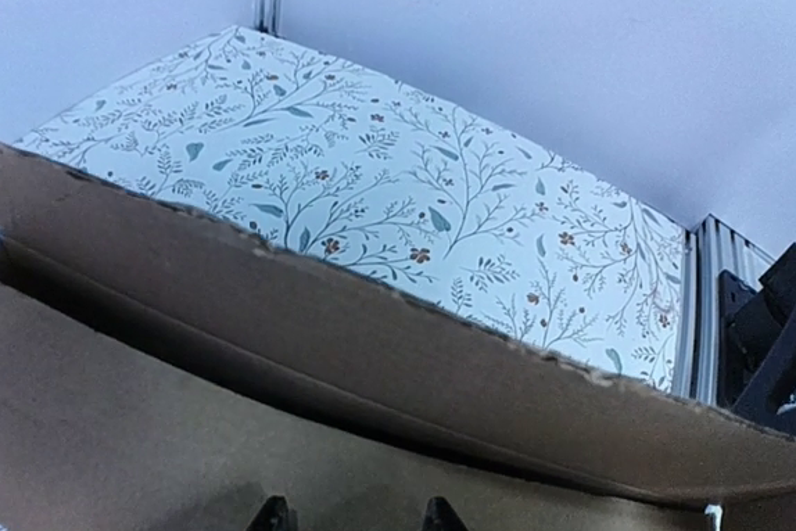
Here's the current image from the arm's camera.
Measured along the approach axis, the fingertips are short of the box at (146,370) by 27 millimetres.
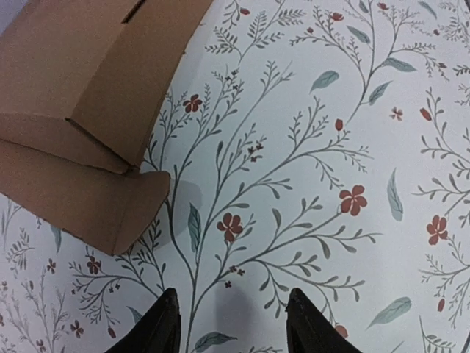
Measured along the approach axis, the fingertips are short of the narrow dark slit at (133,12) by 80 millimetres.
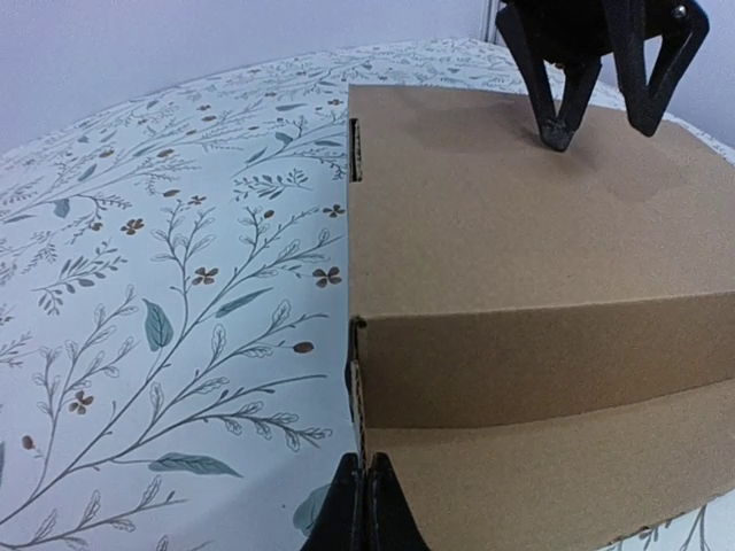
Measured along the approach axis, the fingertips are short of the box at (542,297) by 23 millimetres.
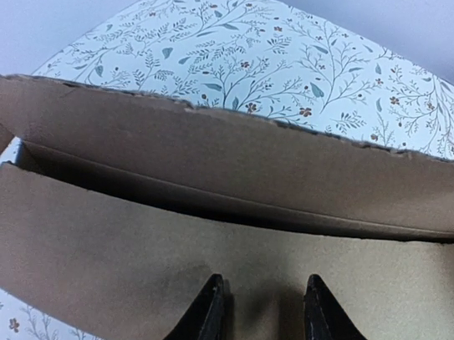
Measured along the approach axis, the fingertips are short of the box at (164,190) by 32 millimetres.
